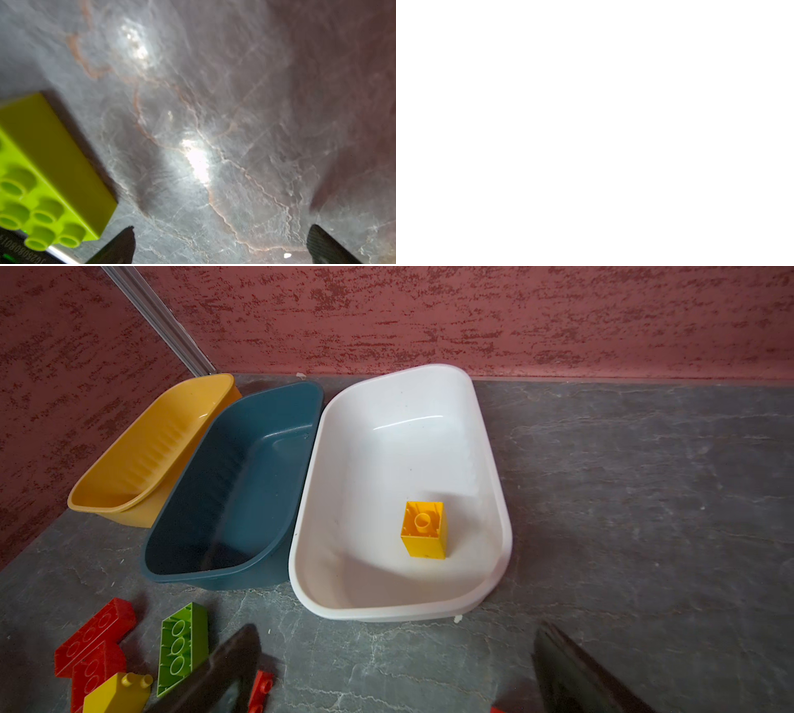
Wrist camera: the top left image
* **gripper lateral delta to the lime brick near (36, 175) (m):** 0.066 to the left
